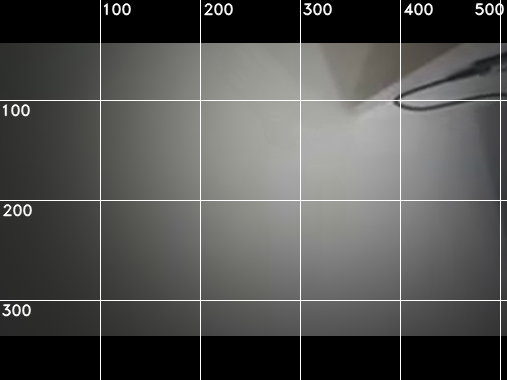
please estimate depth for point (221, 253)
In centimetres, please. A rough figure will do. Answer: 71 centimetres, roughly.
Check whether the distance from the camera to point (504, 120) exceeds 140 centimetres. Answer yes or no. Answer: No
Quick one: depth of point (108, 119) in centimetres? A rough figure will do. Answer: About 68 centimetres.
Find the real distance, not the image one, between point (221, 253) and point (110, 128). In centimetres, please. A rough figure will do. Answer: About 22 centimetres apart.
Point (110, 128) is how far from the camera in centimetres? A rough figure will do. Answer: It's 68 centimetres away.
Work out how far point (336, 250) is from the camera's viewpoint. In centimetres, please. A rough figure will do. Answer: Roughly 74 centimetres from the viewpoint.
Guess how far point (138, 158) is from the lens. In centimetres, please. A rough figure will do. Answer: Estimated at 69 centimetres.
